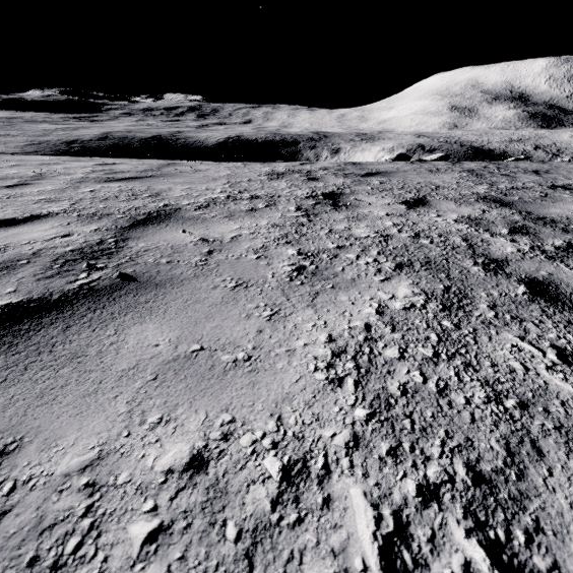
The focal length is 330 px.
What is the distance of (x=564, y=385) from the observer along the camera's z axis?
3.86 ft

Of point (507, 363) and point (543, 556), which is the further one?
point (507, 363)

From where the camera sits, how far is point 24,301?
1.70 m

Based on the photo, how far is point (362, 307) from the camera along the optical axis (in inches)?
65.5

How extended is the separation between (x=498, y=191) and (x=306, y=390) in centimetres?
501

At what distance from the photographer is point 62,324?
151 centimetres

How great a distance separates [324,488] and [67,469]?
689mm

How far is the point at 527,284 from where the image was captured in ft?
6.27

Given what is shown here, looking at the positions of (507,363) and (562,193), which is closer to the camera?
(507,363)

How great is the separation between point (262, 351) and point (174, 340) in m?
0.38

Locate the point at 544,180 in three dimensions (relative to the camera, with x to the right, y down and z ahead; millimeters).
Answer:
(4806, -1982, 5828)

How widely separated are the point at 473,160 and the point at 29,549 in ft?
282

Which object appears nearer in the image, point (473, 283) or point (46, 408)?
point (46, 408)

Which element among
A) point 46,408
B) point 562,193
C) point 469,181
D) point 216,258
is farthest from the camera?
point 469,181

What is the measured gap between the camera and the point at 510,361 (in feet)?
4.25

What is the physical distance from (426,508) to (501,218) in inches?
132

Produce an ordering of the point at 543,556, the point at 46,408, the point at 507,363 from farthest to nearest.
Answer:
the point at 507,363 → the point at 46,408 → the point at 543,556

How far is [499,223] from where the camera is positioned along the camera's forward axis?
3131 millimetres

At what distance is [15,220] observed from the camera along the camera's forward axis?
2.95 metres

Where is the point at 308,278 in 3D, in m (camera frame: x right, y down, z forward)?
(0.14, -0.05, 1.96)

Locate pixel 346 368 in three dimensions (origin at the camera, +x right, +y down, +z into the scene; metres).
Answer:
(0.24, 0.32, 1.26)

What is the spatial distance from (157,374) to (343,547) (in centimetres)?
82

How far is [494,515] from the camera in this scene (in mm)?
789
